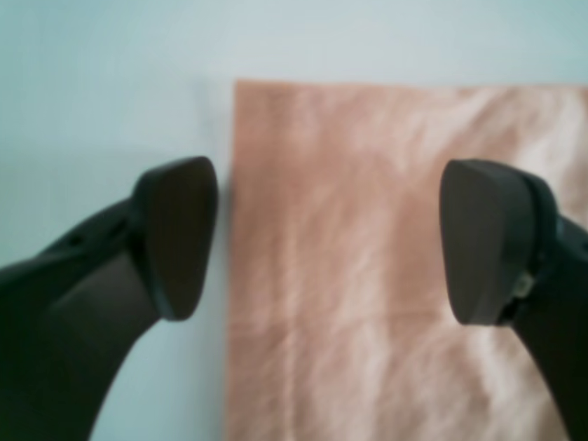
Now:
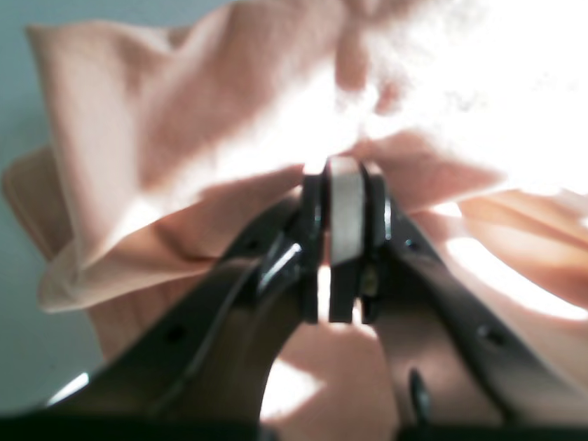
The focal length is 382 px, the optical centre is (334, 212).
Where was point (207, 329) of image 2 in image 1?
on the gripper
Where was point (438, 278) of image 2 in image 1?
moved
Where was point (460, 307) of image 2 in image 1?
on the gripper
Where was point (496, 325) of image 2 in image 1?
on the gripper
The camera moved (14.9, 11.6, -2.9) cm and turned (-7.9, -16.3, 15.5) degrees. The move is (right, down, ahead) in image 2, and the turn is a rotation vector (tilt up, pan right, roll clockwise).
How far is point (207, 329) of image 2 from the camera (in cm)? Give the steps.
Match in image 1: it moves with the camera, so can't triangulate
Estimated depth: about 6.3 cm
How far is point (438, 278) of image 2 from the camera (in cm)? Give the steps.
Match in image 1: it moved, so can't triangulate
Estimated depth: about 7.6 cm
